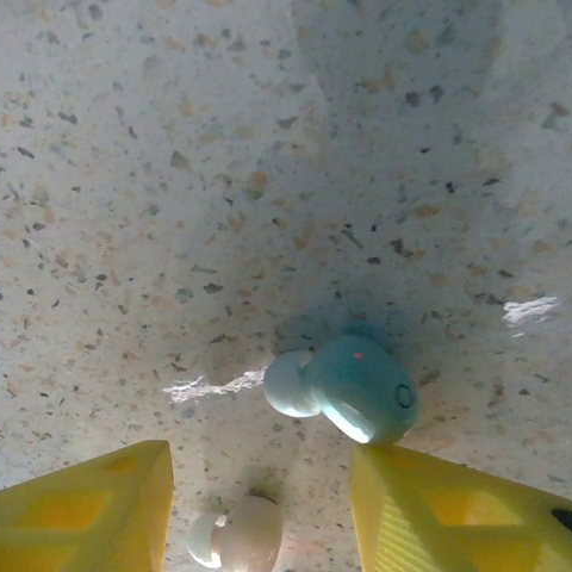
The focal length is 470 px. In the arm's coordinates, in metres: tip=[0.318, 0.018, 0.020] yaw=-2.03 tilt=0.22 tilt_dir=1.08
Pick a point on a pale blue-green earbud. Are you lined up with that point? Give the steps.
Pale blue-green earbud: at (350, 381)
Spot straight below the gripper: (271, 425)
Offset right in the image: about 0.017 m
Offset up in the image: about 0.023 m
Image right, in the arm's axes = (cos(yaw), sin(yaw)) = (cos(-2.03), sin(-2.03)) = (-0.443, -0.896)
Image up, in the arm's axes = (-sin(yaw), cos(yaw)) = (0.896, -0.443)
Move = offset right * image right + offset up * image up = 0.017 * (-0.443, -0.896) + 0.023 * (0.896, -0.443) = (0.013, -0.025) m
New position = tip + move = (0.318, 0.018) + (0.013, -0.025) = (0.331, -0.007) m
Distance to move = sqrt(0.013^2 + (-0.025)^2) = 0.028 m
Lined up (within 0.02 m)? 0.028 >= 0.02, so no
